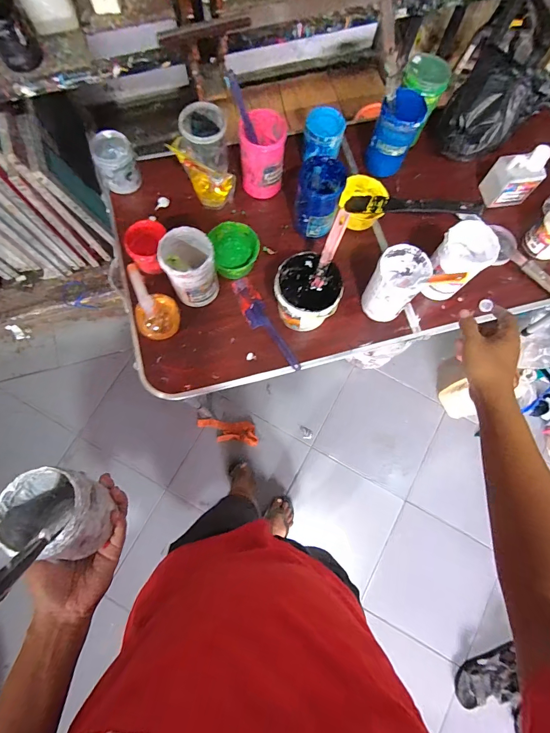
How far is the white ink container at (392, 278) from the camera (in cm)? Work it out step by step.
Opposite edges: (417, 247), (369, 319)
True size ≈ 17.7 cm
Apparent size = √((417 - 369)² + (319 - 247)²) = 87 px
Focal length ≈ 360 px
Depth = focal length · true size / apparent size = 360 · 17.7 / 87 = 73.2 cm
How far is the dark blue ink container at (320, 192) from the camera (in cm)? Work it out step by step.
Opposite edges: (326, 156), (309, 239)
True size ≈ 18.3 cm
Apparent size = √((326 - 309)² + (239 - 156)²) = 85 px
Depth = focal length · true size / apparent size = 360 · 18.3 / 85 = 77.5 cm
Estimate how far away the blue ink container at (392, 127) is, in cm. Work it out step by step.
Opposite edges: (411, 90), (380, 179)
True size ≈ 21.7 cm
Apparent size = √((411 - 380)² + (179 - 90)²) = 94 px
Depth = focal length · true size / apparent size = 360 · 21.7 / 94 = 83.1 cm
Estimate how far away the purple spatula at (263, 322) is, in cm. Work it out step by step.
Opposite edges: (241, 278), (296, 370)
True size ≈ 23.4 cm
Apparent size = √((296 - 241)² + (370 - 278)²) = 107 px
Depth = focal length · true size / apparent size = 360 · 23.4 / 107 = 78.7 cm
